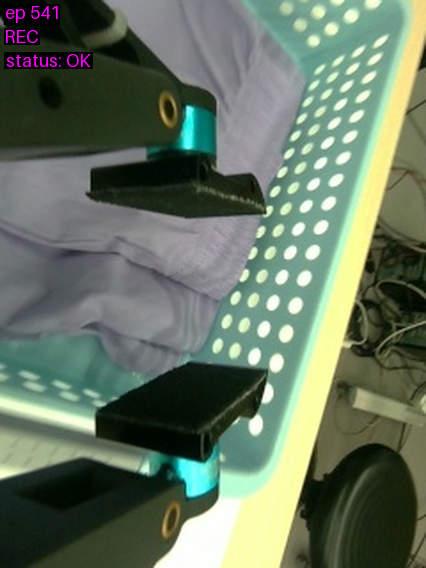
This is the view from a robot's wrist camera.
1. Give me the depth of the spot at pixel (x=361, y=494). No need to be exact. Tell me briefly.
Close to 29 in.
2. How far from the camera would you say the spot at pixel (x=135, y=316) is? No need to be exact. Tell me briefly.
Estimated at 7 in.
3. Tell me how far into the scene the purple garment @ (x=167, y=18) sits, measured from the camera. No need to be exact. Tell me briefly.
8 in or so.
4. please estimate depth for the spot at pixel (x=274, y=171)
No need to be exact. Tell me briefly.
9 in, roughly.
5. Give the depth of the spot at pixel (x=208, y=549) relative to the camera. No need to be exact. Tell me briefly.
Its depth is about 10 in.
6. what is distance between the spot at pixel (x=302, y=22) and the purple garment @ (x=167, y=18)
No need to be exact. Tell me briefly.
Roughly 4 in.
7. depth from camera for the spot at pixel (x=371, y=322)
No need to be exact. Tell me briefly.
It's 58 in away.
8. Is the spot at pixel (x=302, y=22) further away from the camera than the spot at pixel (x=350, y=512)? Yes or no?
No
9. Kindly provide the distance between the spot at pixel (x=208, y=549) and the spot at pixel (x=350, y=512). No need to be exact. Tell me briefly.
I'd say 23 in.
